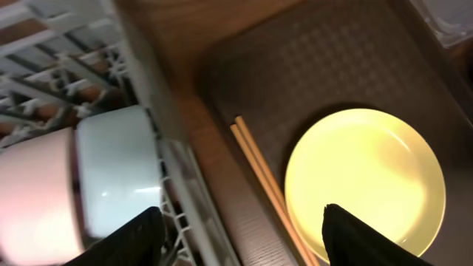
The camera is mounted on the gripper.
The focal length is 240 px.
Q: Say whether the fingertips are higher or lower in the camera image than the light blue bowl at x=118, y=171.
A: lower
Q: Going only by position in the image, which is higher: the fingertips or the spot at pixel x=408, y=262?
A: the fingertips
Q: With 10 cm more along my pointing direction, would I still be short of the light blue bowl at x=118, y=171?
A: no
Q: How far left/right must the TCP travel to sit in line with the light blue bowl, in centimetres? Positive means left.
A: +8.4
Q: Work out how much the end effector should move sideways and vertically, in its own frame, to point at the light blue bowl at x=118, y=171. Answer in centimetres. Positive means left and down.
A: [+8.4, +2.6]
